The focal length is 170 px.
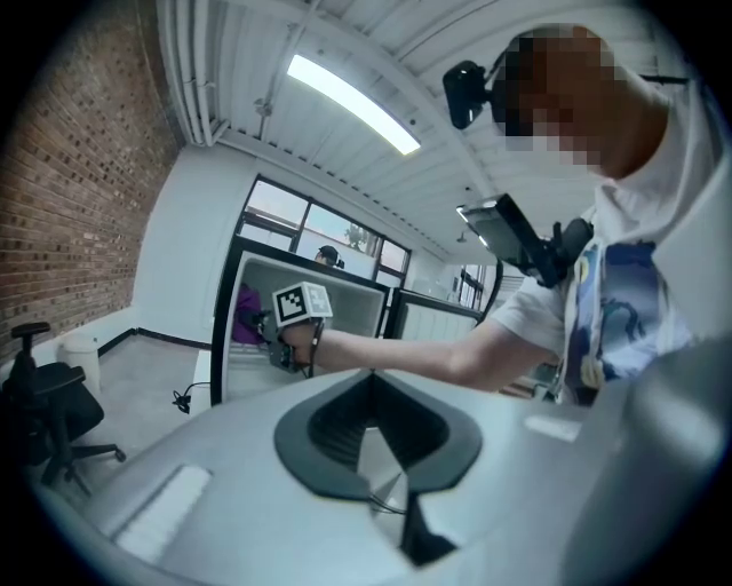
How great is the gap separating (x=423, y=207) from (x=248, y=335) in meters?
3.022

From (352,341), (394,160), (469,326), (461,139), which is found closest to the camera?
(352,341)

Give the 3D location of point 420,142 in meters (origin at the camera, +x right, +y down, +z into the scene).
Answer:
(0.404, -1.156, 1.117)

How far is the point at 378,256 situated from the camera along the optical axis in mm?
3590

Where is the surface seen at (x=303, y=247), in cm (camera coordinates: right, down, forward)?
(-106.1, -63.3, 265.0)

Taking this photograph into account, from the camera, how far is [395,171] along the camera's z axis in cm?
201.2

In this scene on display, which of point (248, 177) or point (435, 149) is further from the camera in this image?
point (248, 177)

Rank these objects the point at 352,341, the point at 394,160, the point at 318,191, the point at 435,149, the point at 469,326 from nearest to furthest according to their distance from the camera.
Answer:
the point at 352,341 → the point at 469,326 → the point at 435,149 → the point at 394,160 → the point at 318,191

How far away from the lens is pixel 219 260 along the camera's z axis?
1.839 metres

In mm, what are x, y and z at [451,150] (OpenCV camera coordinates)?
(851, -1428, 1433)

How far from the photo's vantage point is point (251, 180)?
1.894 m

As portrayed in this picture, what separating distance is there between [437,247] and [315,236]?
294.9 cm

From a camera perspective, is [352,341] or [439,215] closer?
[352,341]

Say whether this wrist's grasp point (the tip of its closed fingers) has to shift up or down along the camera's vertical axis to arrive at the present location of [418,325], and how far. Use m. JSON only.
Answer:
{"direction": "down", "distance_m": 0.053}

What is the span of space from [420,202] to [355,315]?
8.734ft

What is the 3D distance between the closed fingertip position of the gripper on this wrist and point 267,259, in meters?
0.244

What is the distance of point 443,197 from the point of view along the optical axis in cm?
228.2

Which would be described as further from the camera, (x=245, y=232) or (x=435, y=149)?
(x=245, y=232)

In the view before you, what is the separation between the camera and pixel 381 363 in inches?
10.59

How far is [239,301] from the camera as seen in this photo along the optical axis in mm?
317

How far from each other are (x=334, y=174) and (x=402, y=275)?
2578 millimetres

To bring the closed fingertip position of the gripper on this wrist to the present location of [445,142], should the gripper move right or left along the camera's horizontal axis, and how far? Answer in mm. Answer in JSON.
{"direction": "right", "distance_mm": 754}

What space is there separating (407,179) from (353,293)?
88.44 inches

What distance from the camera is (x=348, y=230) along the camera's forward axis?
311.6 centimetres

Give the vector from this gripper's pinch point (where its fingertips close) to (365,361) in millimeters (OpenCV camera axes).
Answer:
(-15, 71, 167)

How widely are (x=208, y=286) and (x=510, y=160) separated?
382.5cm

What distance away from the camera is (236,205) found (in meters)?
1.854
